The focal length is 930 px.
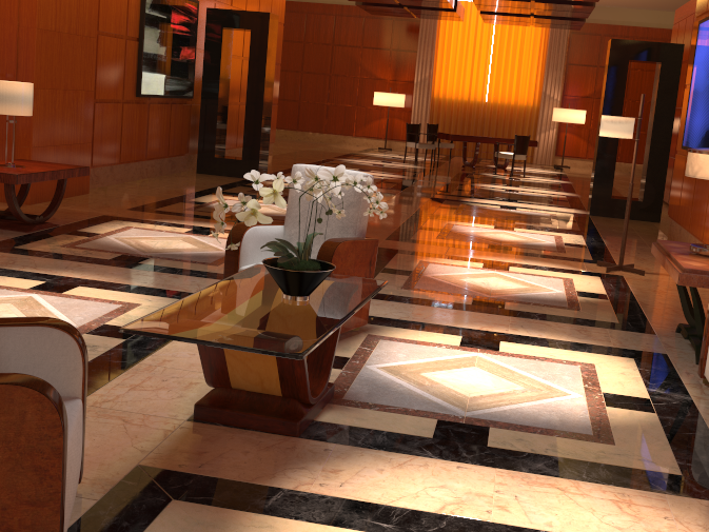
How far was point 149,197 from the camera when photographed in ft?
36.2

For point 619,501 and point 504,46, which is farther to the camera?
point 504,46

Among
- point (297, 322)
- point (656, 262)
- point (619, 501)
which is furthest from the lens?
point (656, 262)

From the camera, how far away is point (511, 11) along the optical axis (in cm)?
1806

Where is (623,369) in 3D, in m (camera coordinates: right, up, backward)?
(1.55, -0.59, -5.41)

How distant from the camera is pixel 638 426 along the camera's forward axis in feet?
14.6

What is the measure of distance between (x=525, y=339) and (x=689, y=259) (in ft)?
3.67

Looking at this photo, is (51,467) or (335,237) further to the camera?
(335,237)

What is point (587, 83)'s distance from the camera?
948 inches

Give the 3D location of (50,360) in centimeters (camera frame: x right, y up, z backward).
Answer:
(-100, -31, -309)

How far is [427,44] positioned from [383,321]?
64.2 ft

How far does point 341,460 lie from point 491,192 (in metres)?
12.2

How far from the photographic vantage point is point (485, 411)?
14.6 feet

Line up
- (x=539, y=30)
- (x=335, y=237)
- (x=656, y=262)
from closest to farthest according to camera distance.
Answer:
1. (x=335, y=237)
2. (x=656, y=262)
3. (x=539, y=30)

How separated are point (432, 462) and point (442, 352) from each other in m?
1.68

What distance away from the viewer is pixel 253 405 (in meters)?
4.04

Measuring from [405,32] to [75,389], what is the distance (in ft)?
74.5

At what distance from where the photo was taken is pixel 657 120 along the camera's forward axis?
42.5ft

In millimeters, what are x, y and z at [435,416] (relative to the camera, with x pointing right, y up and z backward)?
(374, -692, -4324)

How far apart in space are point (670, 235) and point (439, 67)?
1409cm

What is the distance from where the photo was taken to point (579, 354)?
5.65 metres

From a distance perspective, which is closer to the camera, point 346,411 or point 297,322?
point 297,322

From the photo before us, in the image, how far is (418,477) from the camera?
3619 mm
